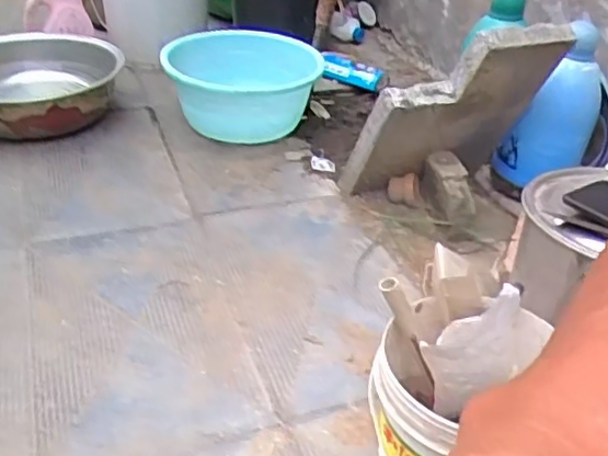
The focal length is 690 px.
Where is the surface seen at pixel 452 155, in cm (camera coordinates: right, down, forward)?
(27.3, -13.3, 125.7)

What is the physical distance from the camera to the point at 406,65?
1.848 m

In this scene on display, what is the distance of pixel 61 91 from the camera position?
142.8 centimetres

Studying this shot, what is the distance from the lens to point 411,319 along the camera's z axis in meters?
0.742

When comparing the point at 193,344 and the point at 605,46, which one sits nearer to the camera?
the point at 193,344

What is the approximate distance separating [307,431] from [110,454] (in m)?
0.235

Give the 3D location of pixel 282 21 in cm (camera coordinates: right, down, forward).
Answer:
(-5.5, -52.1, 173.5)

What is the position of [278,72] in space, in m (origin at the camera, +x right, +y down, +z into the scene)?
(-0.055, -0.337, 1.495)

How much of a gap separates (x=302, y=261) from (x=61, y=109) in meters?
0.536

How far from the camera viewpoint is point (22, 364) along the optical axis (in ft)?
2.911

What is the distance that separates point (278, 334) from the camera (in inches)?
39.12

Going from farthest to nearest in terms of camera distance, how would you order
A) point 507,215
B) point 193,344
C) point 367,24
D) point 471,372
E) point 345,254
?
point 367,24
point 507,215
point 345,254
point 193,344
point 471,372

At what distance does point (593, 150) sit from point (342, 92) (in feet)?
2.015

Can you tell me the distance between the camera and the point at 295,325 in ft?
3.305

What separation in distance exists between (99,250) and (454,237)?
60.2 centimetres

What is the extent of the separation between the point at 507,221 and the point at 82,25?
1013mm

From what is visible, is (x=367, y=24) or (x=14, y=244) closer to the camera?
(x=14, y=244)

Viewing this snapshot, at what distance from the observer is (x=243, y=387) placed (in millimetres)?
899

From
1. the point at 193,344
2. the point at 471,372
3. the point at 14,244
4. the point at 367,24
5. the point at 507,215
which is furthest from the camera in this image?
the point at 367,24

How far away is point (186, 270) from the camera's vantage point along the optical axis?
1.084 m

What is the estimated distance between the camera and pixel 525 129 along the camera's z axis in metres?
1.272

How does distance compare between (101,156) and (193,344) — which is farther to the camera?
(101,156)

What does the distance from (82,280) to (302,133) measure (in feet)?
2.124
